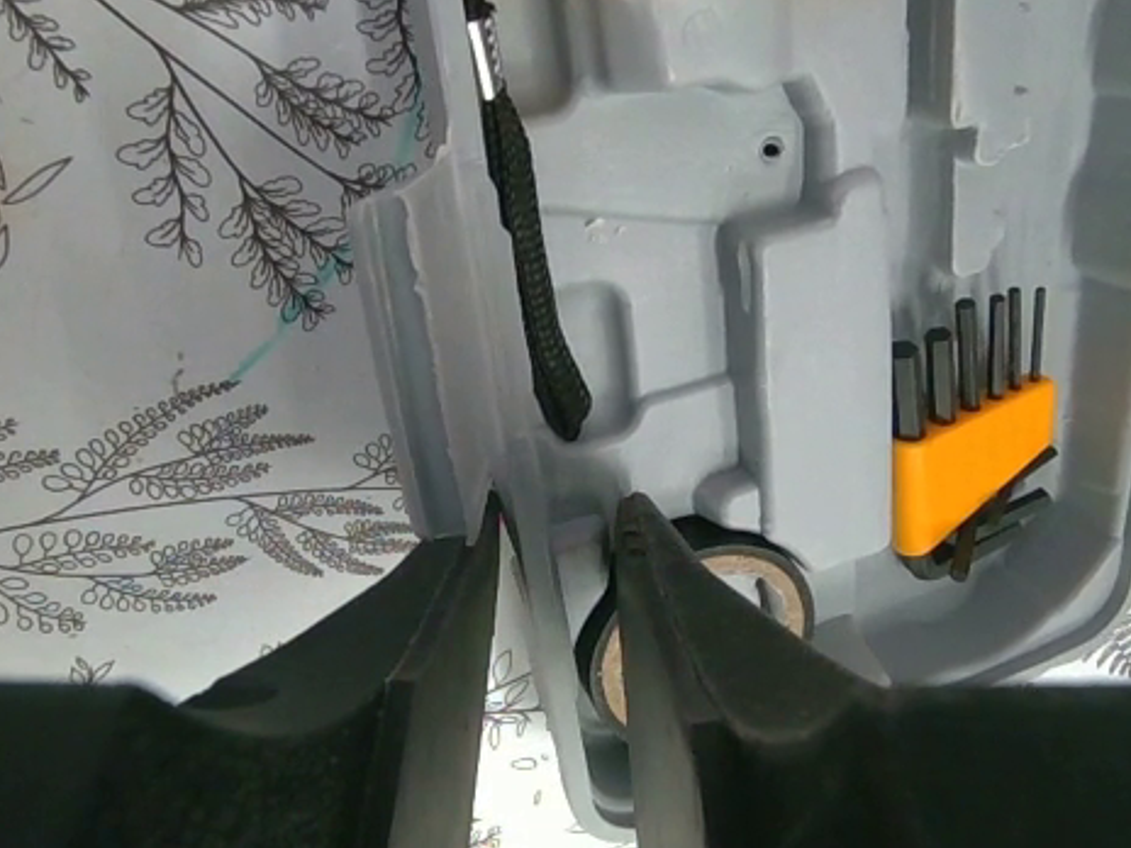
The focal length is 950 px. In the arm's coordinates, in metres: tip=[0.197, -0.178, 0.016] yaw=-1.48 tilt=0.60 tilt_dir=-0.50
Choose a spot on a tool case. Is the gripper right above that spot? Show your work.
Tool case: at (800, 149)
Where the gripper would land: (551, 511)
Error right in the picture: about 0.035 m
Error up in the picture: about 0.054 m
Picture right, in the arm's axes = (cos(yaw), sin(yaw)) = (cos(-1.48), sin(-1.48)) = (0.091, -0.996)
Picture up, in the arm's axes = (-sin(yaw), cos(yaw)) = (0.996, 0.091)
Move = error right * picture right + error up * picture up = 0.035 * (0.091, -0.996) + 0.054 * (0.996, 0.091) = (0.057, -0.030) m
Goal = tip + move = (0.197, -0.178) + (0.057, -0.030) = (0.254, -0.208) m
Length of the move = sqrt(0.057^2 + (-0.030)^2) = 0.064 m
Lined up (within 0.02 m)? 0.064 >= 0.02, so no
